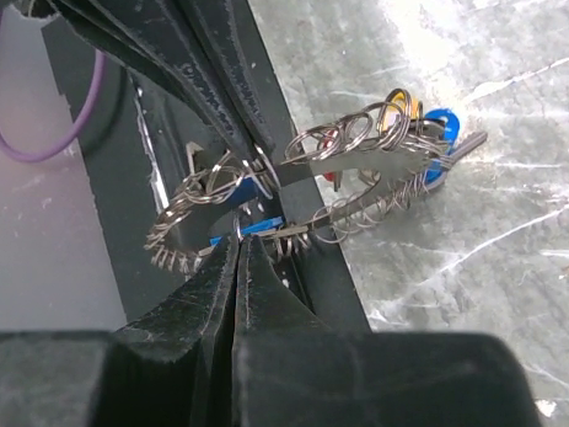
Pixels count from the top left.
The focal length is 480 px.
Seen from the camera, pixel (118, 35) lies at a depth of 143mm.
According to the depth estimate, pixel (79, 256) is 346mm from the camera.
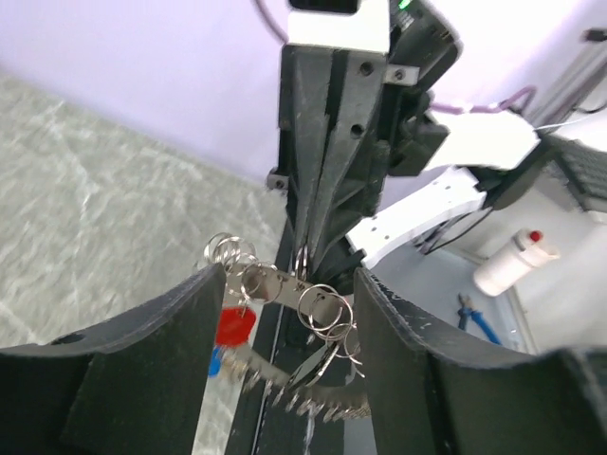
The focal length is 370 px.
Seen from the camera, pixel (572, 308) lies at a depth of 1133mm.
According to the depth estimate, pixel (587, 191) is 518mm from the camera.
